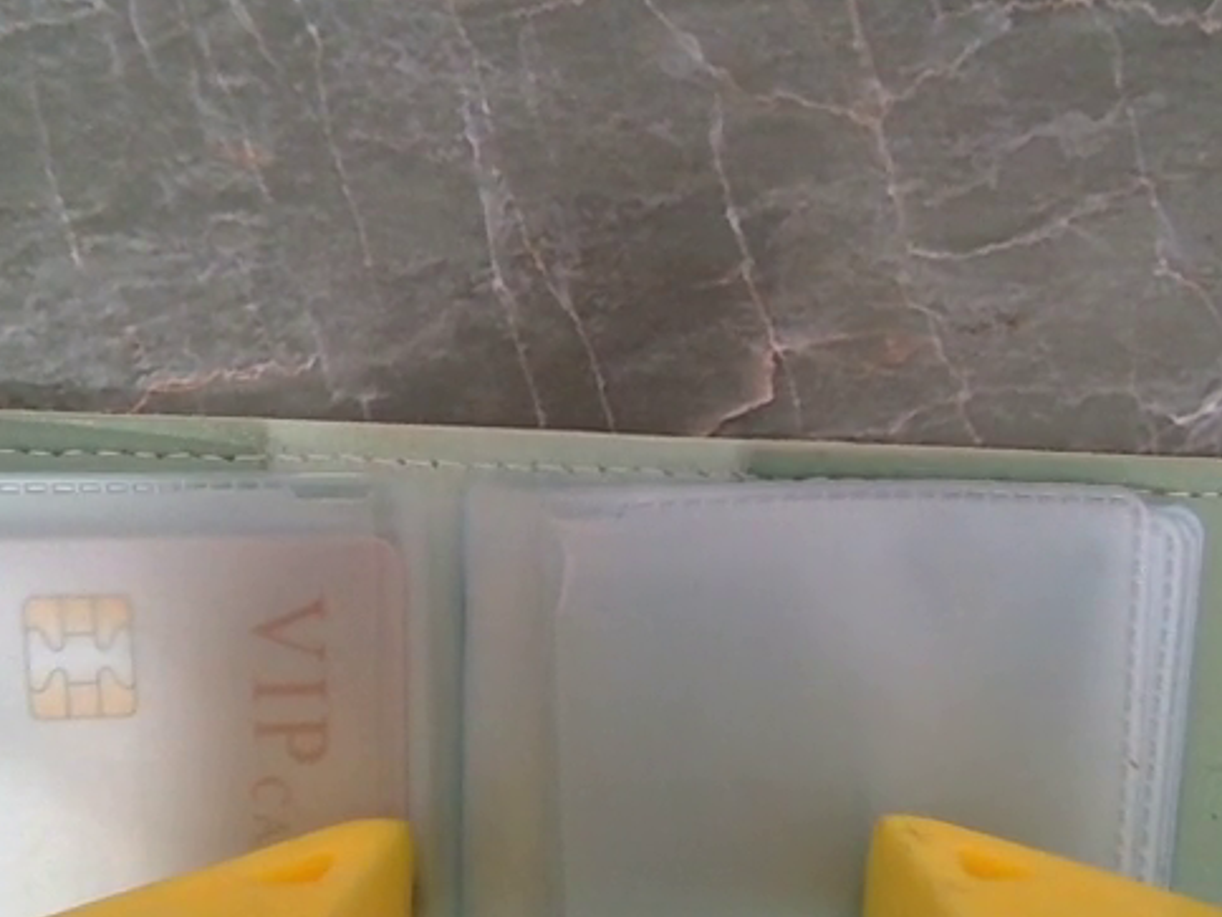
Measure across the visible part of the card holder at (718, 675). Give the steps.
Real span ≈ 6.6 cm
Edge pixels: (465, 793), (1175, 793)
Span in the image = 1175 - 465 = 710 px
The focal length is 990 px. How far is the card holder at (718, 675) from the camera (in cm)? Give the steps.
Distance = focal length * real span / span in the image = 990 * 6.6 / 710 = 9.2 cm
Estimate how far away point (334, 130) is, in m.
0.086
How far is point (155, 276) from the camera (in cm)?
8.7
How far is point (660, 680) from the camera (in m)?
0.086
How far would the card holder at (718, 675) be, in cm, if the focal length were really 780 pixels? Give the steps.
Distance = focal length * real span / span in the image = 780 * 6.6 / 710 = 7.3 cm
